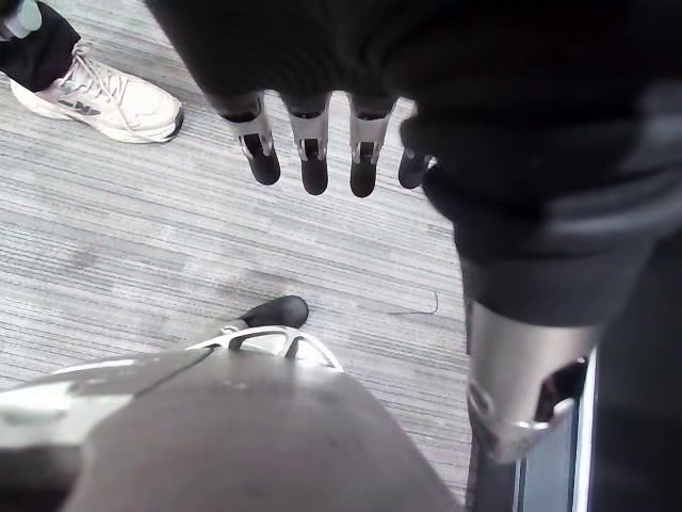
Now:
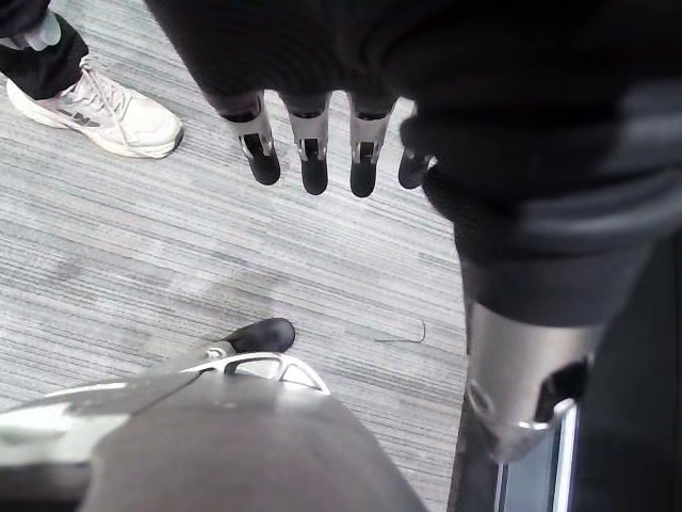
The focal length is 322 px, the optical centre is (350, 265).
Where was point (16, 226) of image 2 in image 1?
[30, 218]
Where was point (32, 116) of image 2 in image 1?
[36, 110]
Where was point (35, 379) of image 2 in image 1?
[60, 365]
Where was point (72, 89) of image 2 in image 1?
[69, 77]
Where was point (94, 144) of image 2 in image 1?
[98, 133]
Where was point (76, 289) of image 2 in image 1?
[92, 277]
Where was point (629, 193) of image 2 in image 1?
on the gripper
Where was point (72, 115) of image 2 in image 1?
[73, 105]
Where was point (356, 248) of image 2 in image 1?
[364, 223]
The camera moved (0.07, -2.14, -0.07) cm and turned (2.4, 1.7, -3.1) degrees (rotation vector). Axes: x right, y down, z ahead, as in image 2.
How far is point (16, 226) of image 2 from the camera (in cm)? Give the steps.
Same point in image 1: (30, 218)
Lens distortion: small
Corrected for the turn = (30, 218) rotated by (-2.4, -1.7, 3.1) degrees = (15, 213)
Disparity in y = 213 - 226 = -13 px
Pixels from centre = 213 - 265 = -52 px
Depth = (focal length * move down - pixels from centre * move ahead) / disparity = (322 * (-2.14) - (-52) * (-0.07)) / (-13) = (-689.08 - 3.64) / (-13) = -692.72 / (-13) = 53.3 cm
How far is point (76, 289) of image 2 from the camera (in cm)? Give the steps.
Same point in image 1: (92, 277)
Lens distortion: small
Corrected for the turn = (92, 277) rotated by (-2.4, -1.7, 3.1) degrees = (75, 276)
Disparity in y = 276 - 289 = -13 px
Pixels from centre = 276 - 265 = 11 px
Depth = (focal length * move down - pixels from centre * move ahead) / disparity = (322 * (-2.14) - 11 * (-0.07)) / (-13) = (-689.08 - (-0.77)) / (-13) = -688.31 / (-13) = 52.9 cm
